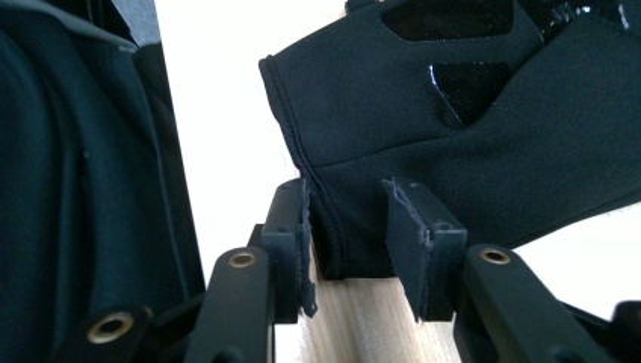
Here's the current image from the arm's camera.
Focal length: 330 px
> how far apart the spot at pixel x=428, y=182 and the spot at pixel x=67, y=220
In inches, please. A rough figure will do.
The spot at pixel x=428, y=182 and the spot at pixel x=67, y=220 sit about 6 inches from each other.
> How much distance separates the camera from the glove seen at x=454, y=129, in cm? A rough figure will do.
The glove seen at x=454, y=129 sits 11 centimeters from the camera.
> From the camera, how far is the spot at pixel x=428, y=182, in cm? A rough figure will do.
The camera is separated from the spot at pixel x=428, y=182 by 10 centimeters.
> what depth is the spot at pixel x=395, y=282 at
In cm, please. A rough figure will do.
In camera coordinates, the spot at pixel x=395, y=282 has a depth of 10 centimeters.
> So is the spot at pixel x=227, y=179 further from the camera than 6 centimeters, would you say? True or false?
True
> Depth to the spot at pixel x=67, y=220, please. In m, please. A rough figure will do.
The spot at pixel x=67, y=220 lies at roughly 0.13 meters from the camera.
